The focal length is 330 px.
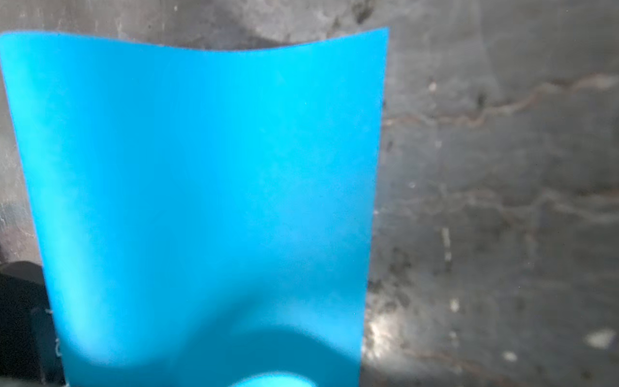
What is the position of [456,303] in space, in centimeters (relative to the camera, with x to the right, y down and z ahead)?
(2.8, 2.1, 7.0)

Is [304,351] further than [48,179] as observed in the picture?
Yes

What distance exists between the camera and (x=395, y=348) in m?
0.078

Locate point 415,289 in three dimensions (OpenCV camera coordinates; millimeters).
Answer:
(22, 20, 74)

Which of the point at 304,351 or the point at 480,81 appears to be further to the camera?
the point at 304,351

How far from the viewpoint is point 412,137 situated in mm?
71

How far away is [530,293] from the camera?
0.211ft

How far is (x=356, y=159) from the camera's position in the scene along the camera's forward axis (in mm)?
77

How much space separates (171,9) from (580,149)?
10.8 cm

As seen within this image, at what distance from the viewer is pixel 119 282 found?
0.071 meters

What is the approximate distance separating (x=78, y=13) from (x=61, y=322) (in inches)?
5.31

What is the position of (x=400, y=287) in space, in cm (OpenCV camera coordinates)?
(1.9, 2.0, 7.6)

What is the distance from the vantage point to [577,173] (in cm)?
6.0

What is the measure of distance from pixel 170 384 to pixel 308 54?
0.086m

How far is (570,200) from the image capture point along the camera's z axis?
6.0 centimetres

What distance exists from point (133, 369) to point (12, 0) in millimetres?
240

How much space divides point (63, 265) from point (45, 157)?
0.024m

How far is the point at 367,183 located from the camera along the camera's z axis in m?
0.077

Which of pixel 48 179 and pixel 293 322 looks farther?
pixel 293 322

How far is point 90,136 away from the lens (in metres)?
0.066
